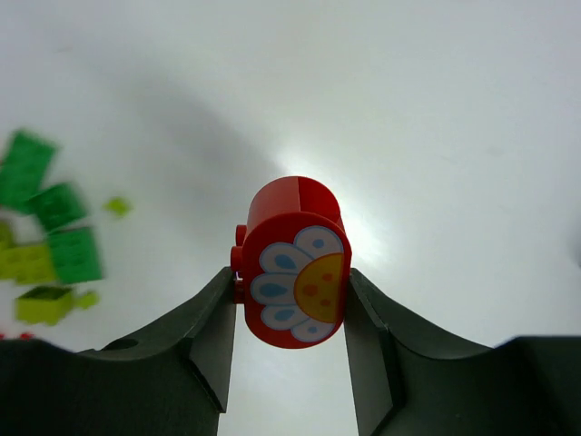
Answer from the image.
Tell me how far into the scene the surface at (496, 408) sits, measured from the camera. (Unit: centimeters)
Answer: About 4.3 cm.
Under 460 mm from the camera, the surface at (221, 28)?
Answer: Yes.
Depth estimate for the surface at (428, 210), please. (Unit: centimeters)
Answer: About 33.7 cm.
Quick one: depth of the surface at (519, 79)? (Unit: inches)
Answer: About 12.9 in.
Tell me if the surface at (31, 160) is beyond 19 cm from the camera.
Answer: Yes.
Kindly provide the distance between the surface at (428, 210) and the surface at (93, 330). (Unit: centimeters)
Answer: About 32.8 cm.
